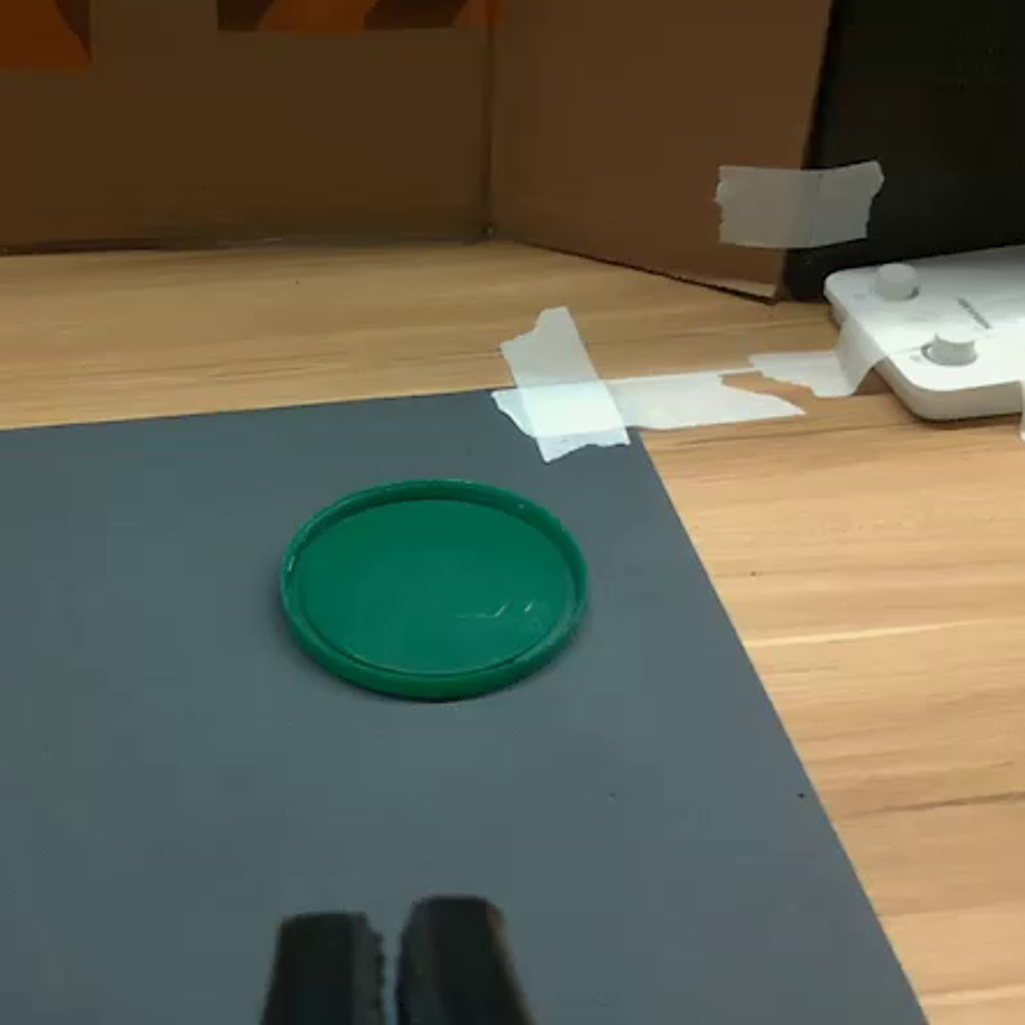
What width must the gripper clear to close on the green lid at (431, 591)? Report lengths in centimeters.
8.7
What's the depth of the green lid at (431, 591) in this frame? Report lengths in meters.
0.402
